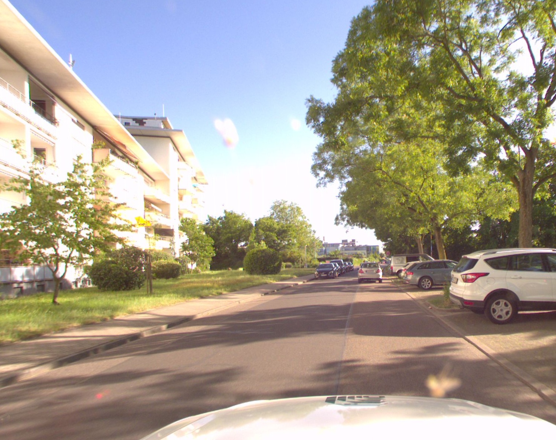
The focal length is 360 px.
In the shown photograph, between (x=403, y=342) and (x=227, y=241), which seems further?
(x=227, y=241)

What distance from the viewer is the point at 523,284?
23.8 ft

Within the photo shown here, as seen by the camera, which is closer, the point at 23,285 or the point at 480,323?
the point at 480,323

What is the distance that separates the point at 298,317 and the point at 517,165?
7.67 metres

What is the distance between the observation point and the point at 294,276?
35423mm

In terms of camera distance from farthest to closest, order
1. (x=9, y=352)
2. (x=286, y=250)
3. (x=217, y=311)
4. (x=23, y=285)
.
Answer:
(x=286, y=250)
(x=23, y=285)
(x=217, y=311)
(x=9, y=352)

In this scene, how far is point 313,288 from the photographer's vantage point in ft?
66.8

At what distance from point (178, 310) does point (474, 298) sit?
910 cm

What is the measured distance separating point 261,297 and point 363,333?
9691 millimetres

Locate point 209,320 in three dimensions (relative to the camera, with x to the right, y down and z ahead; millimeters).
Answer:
(-1752, 2706, 10224)

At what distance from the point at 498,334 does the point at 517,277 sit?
5.89 feet

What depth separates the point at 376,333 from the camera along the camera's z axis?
22.8 feet

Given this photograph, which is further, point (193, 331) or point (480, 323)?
point (193, 331)

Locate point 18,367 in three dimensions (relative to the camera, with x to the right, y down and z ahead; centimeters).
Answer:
(-388, 226, 632)

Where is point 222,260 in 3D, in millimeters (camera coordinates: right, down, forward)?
(-11229, 8951, 83418)

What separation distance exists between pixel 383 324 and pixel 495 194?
18769mm

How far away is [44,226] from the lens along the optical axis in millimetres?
13637

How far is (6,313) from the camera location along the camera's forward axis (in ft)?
36.5

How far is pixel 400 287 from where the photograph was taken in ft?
63.1

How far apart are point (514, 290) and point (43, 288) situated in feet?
79.2

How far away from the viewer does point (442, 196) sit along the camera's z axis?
22938 mm

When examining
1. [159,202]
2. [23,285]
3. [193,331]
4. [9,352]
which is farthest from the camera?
[159,202]

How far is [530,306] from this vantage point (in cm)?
719
